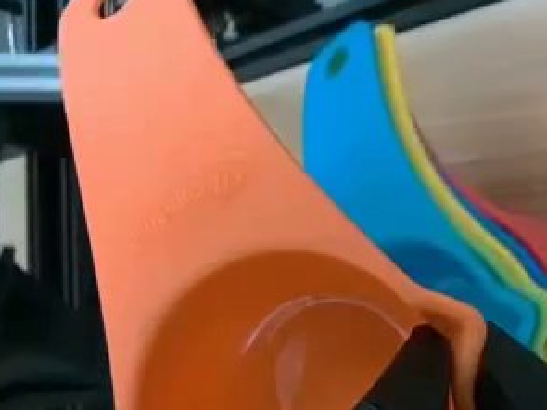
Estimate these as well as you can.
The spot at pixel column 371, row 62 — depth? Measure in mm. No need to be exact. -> approximately 170mm
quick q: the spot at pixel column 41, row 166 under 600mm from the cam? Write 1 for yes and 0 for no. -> 1
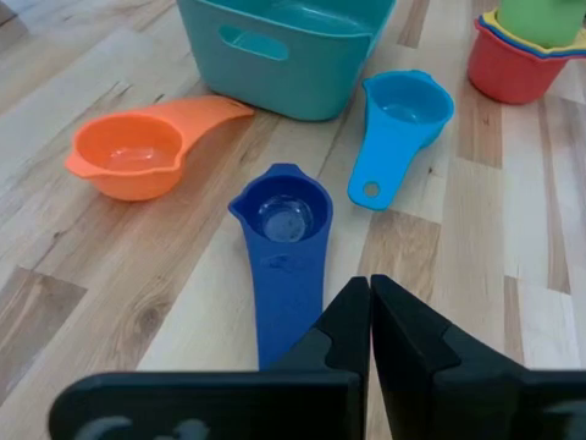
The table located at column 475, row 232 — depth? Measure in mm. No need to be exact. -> approximately 255mm
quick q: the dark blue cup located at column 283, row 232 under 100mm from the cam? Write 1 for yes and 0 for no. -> 0
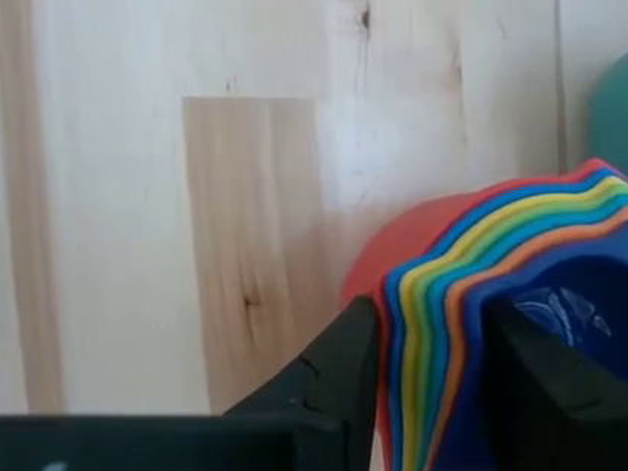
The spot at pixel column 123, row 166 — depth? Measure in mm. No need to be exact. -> approximately 130mm
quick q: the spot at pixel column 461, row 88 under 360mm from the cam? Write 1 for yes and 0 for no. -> 1
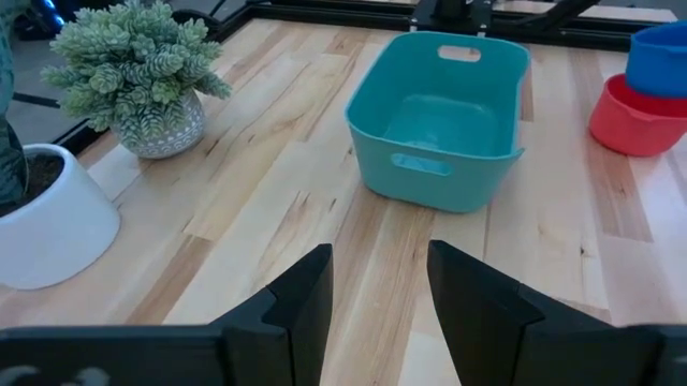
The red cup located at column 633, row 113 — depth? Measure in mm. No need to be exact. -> approximately 323mm
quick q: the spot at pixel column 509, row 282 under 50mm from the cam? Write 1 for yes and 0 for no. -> 0
